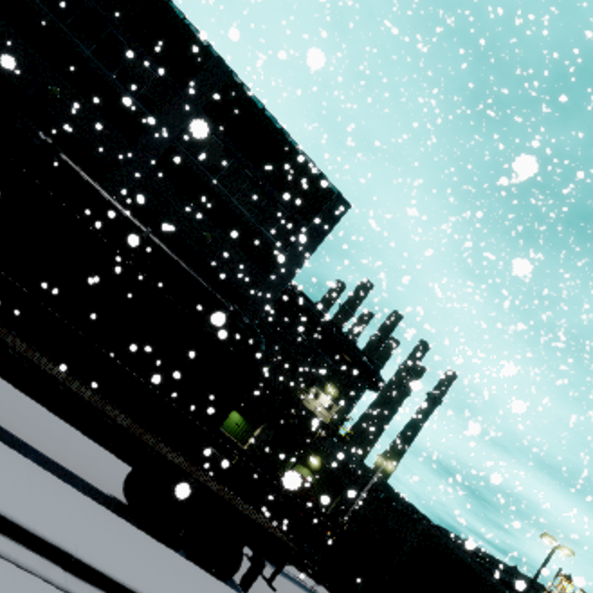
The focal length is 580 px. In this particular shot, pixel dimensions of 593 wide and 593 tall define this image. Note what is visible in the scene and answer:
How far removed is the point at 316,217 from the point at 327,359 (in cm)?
2046

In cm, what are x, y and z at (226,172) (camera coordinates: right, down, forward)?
(-320, -540, 2750)

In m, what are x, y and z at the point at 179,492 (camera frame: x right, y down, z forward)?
(-1.33, 2.24, 6.26)

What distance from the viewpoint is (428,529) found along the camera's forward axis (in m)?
13.4

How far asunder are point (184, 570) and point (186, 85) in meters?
22.4

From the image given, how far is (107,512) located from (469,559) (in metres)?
9.60

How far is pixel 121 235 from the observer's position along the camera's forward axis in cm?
2415

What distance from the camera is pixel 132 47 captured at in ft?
84.7

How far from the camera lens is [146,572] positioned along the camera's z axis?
24.3 ft

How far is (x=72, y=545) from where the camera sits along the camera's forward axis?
251 inches

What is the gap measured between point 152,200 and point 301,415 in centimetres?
2518

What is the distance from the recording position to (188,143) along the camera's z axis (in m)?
26.8

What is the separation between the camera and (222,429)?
35397 millimetres

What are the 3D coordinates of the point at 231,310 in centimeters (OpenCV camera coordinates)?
(-288, 79, 2573)

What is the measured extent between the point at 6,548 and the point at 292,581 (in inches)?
566

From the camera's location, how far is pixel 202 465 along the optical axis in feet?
71.2

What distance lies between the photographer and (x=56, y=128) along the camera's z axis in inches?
966

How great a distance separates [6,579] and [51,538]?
3.00 ft
